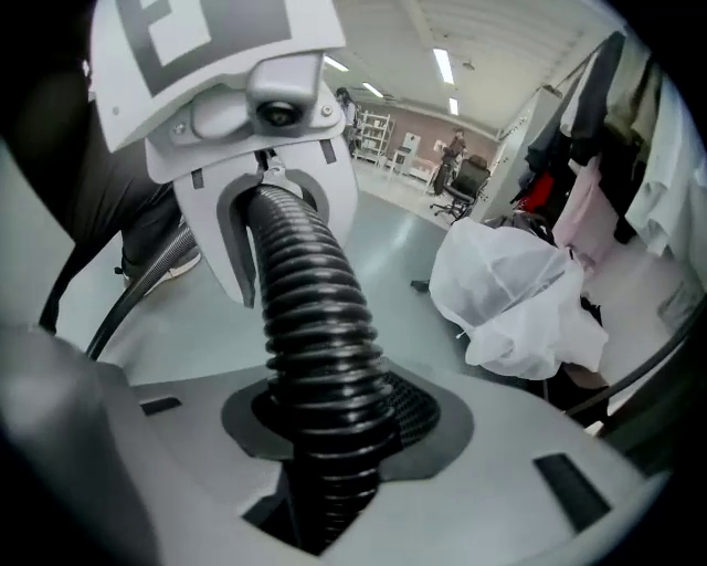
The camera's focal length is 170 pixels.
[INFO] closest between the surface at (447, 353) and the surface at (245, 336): The surface at (245, 336)
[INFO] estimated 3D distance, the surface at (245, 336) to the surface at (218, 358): 8.5 cm
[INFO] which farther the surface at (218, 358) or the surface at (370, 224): The surface at (370, 224)
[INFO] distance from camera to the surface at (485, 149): 344.1 cm
